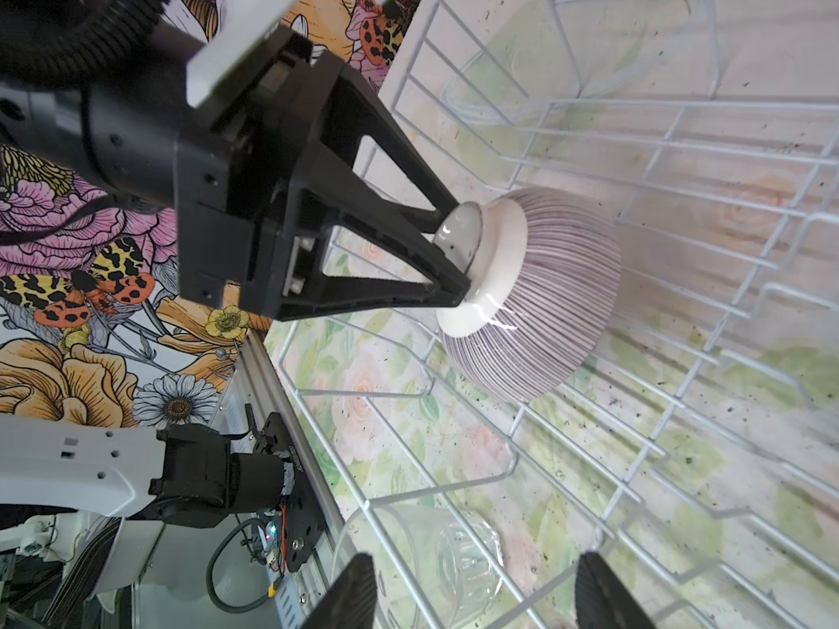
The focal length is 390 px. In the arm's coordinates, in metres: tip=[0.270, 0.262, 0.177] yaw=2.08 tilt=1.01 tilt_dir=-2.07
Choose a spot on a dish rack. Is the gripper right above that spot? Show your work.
Dish rack: at (782, 446)
Where the gripper would land: (662, 528)
Offset right in the image ≈ 0.062 m
Offset up in the image ≈ 0.037 m
Image right, in the arm's axes = (cos(yaw), sin(yaw)) = (cos(2.08), sin(2.08)) = (-0.487, 0.873)
Image up, in the arm's axes = (-sin(yaw), cos(yaw)) = (-0.873, -0.487)
Move = offset right * image right + offset up * image up = 0.062 * (-0.487, 0.873) + 0.037 * (-0.873, -0.487) = (-0.062, 0.036) m
New position = tip + move = (0.270, 0.262) + (-0.062, 0.036) = (0.208, 0.298) m
Distance to move = sqrt((-0.062)^2 + 0.036^2) = 0.072 m
Lined up (within 0.02 m)? 0.072 >= 0.02, so no
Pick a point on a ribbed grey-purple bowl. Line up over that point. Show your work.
Ribbed grey-purple bowl: at (541, 336)
Where the gripper would land: (662, 528)
Offset right in the image ≈ -0.009 m
Offset up in the image ≈ 0.077 m
Image right, in the arm's axes = (cos(yaw), sin(yaw)) = (cos(2.08), sin(2.08)) = (-0.487, 0.873)
Image up, in the arm's axes = (-sin(yaw), cos(yaw)) = (-0.873, -0.487)
Move = offset right * image right + offset up * image up = -0.009 * (-0.487, 0.873) + 0.077 * (-0.873, -0.487) = (-0.063, -0.045) m
New position = tip + move = (0.270, 0.262) + (-0.063, -0.045) = (0.207, 0.217) m
Distance to move = sqrt((-0.063)^2 + (-0.045)^2) = 0.077 m
Lined up before the move (within 0.02 m)? 0.077 >= 0.02, so no
